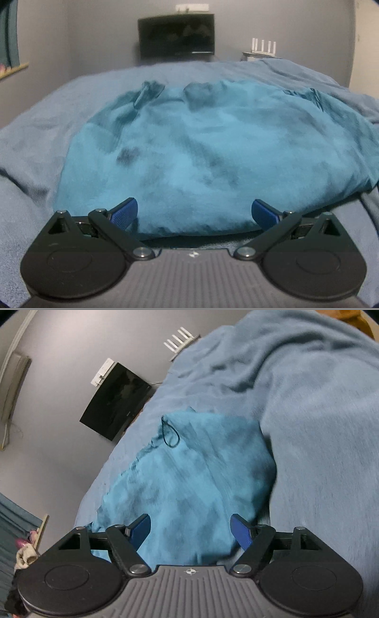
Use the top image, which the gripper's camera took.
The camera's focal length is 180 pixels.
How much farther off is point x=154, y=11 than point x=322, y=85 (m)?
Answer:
By about 0.79 metres.
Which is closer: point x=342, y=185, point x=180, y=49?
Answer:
It's point x=342, y=185.
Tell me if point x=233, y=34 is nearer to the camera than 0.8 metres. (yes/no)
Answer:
No.
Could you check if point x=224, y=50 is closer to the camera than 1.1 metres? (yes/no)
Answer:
No.
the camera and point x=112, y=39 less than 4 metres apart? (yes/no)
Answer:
Yes.
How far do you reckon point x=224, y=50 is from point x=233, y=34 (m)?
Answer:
Best guess: 0.23 metres.
